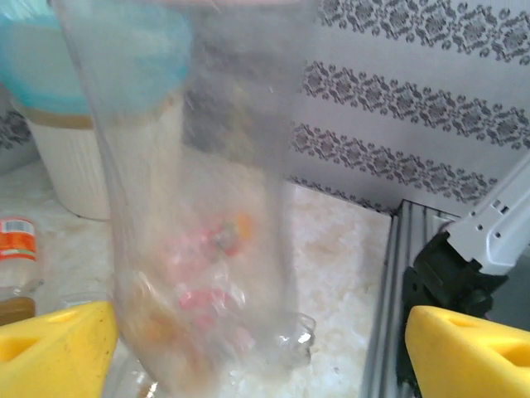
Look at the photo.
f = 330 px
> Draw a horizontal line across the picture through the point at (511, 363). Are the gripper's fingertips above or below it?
above
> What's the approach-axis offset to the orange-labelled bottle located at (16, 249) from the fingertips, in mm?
272
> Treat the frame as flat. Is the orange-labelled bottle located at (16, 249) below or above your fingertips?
above
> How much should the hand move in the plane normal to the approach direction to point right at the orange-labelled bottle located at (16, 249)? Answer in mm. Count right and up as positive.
[-313, -163]
